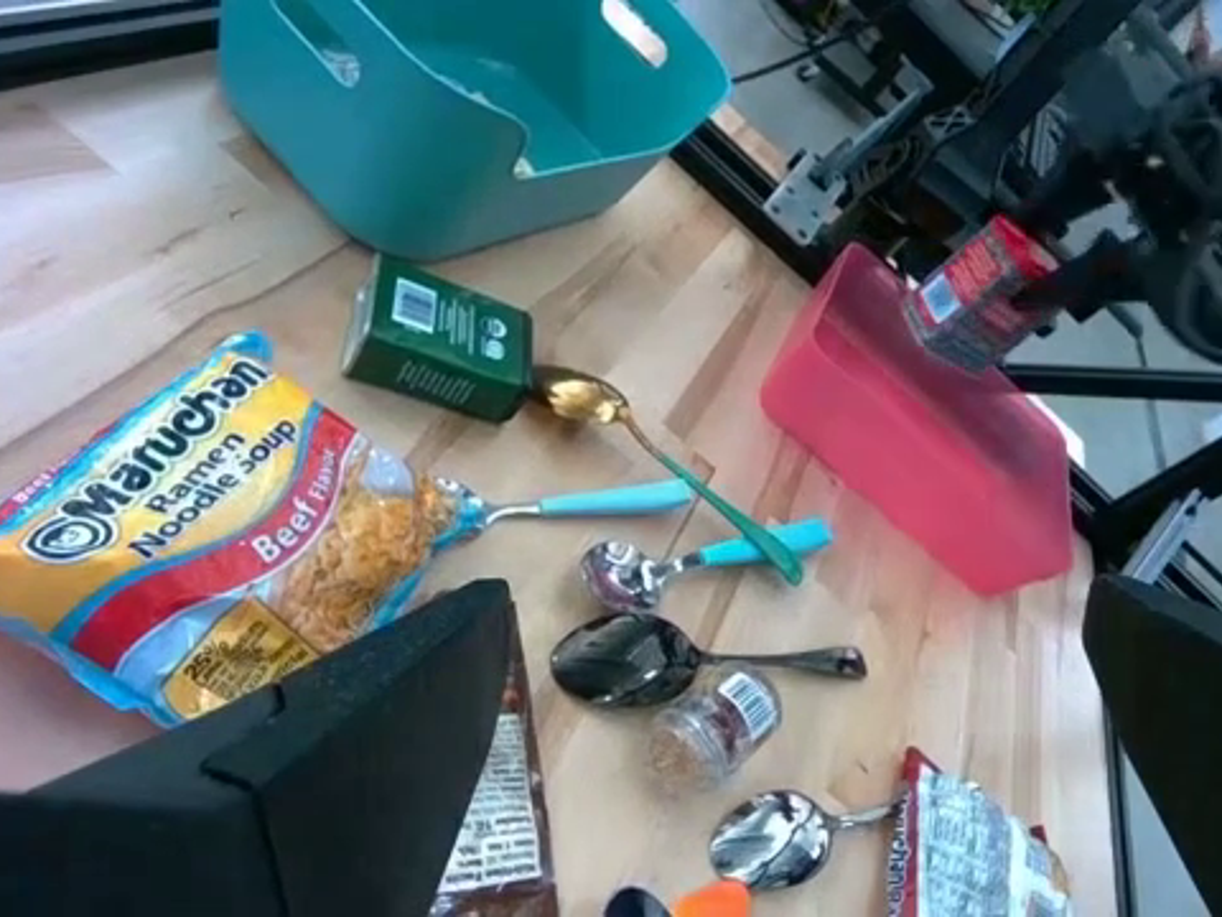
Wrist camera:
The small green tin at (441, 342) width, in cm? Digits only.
8.2

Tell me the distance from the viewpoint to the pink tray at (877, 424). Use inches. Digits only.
21.5

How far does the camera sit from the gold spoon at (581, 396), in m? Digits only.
0.442

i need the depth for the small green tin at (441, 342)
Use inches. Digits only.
15.1

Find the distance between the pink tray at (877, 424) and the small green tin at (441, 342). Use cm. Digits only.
28.4

